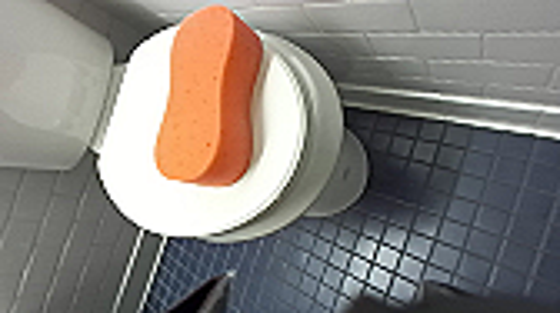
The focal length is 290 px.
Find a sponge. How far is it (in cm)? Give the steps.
Position in the image: (211, 94)
Edge pixels: (172, 92), (252, 100)
Size in the image = sqrt((252 - 172)^2 + (100 - 92)^2) = 80 px
Actual size: about 10.6 cm
Depth = focal length * actual size / size in the image = 290 * 10.6 / 80 = 38.4 cm
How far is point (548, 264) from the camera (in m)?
0.530
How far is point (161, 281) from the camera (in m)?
1.113
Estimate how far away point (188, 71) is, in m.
0.383
